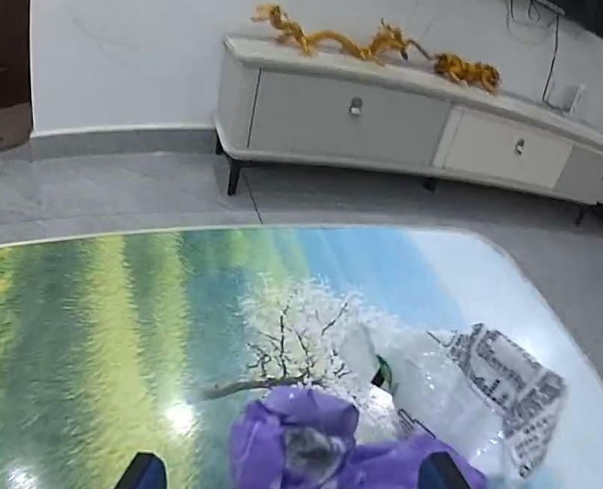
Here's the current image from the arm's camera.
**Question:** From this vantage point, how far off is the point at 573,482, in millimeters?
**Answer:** I'd say 183 mm.

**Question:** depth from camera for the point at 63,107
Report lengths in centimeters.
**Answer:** Maybe 128.4 cm.

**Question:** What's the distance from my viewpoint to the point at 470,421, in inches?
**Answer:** Depth: 6.6 in.

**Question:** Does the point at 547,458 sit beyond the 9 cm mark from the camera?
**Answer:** Yes

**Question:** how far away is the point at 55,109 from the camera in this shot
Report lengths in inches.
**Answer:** That's 50.3 in.

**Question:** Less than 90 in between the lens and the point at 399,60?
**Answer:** Yes

